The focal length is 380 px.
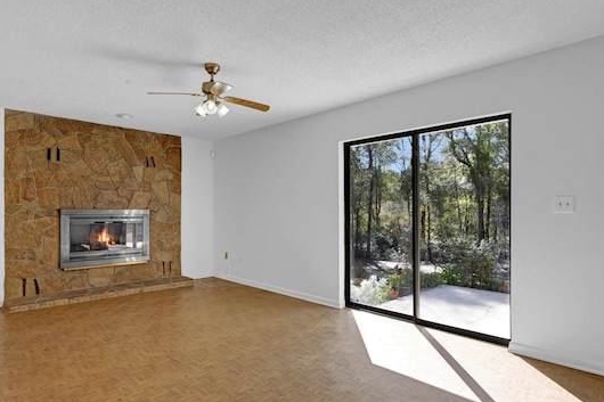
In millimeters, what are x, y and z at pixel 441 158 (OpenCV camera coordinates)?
(1478, -445, 4133)

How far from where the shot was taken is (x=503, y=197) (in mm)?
3672

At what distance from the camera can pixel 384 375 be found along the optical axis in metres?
2.90

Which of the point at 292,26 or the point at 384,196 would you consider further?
the point at 384,196

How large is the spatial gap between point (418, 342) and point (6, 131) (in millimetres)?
5589

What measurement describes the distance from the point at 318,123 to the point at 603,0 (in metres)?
3.14

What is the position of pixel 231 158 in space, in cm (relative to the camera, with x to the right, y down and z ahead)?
(-125, -74, 669)

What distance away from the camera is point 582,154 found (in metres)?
3.11

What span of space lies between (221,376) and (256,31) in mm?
2601

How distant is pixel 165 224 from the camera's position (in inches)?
251

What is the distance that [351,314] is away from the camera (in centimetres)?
456

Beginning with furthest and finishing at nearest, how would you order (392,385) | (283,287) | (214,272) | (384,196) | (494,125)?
(214,272) → (283,287) → (384,196) → (494,125) → (392,385)

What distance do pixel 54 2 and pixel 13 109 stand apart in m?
3.31

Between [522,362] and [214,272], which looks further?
[214,272]

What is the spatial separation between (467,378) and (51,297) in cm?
498

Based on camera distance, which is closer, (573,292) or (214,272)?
(573,292)

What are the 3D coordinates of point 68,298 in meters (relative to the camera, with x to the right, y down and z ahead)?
(-3.11, 1.31, 4.85)

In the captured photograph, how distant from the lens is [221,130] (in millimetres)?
6145

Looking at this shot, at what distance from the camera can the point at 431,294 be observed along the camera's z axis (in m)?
4.16

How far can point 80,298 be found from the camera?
16.2 feet

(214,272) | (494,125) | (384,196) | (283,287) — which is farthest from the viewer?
(214,272)

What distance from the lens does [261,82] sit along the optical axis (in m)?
3.86

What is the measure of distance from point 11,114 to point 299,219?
4085 mm
